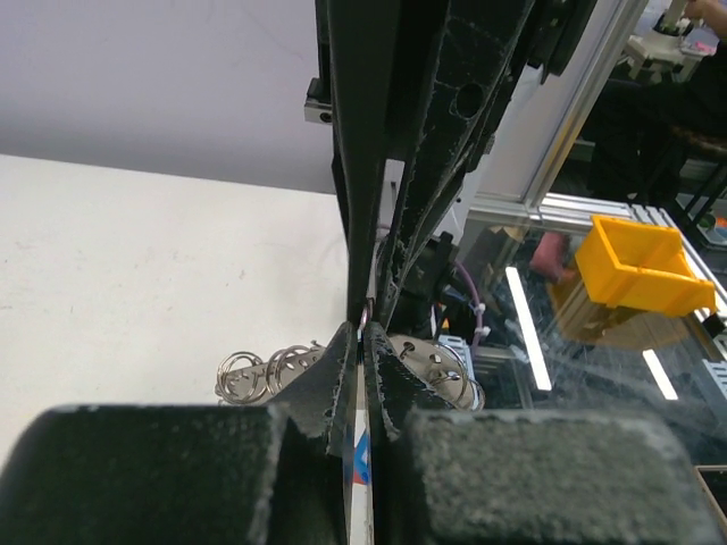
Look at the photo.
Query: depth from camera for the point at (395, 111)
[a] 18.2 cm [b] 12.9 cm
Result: b
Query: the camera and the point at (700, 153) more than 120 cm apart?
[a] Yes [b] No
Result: a
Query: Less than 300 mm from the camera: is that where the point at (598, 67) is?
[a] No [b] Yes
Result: a
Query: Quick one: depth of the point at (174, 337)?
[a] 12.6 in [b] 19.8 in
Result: b
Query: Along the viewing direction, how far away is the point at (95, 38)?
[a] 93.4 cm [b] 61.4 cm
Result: b
